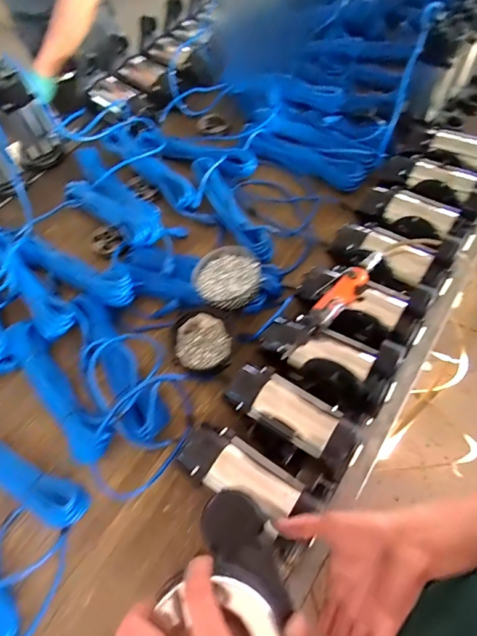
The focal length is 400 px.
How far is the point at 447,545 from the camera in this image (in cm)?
35.7

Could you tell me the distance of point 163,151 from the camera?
3.639ft

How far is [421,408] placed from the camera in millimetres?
1605

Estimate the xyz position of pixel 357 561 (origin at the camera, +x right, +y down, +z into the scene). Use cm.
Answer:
(11.8, 24.0, 39.1)

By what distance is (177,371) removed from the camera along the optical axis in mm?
720

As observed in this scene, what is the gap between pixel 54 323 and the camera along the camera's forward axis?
0.815 meters

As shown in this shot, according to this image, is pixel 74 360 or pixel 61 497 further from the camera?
pixel 74 360

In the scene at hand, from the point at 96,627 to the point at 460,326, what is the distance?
1.833m

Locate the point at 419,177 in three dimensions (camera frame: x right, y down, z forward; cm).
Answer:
(43.0, -33.3, 94.0)

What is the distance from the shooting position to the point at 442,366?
1647mm

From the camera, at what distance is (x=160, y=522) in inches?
25.99

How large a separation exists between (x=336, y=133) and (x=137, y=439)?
0.907 m

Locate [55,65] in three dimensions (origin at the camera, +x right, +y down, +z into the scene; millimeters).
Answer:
(-571, -788, 1239)

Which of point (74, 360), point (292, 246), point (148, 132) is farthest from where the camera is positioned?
point (148, 132)

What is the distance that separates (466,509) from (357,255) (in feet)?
1.691

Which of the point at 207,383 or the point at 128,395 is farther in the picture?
the point at 207,383

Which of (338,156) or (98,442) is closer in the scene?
(98,442)

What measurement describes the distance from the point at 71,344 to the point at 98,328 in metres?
0.077

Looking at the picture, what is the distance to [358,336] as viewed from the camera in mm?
788

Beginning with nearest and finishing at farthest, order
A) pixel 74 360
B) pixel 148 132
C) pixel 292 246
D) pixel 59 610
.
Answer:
1. pixel 59 610
2. pixel 74 360
3. pixel 292 246
4. pixel 148 132

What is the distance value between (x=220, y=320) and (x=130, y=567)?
17.74 inches

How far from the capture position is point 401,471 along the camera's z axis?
1.476 m

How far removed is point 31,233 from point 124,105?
46.9 cm
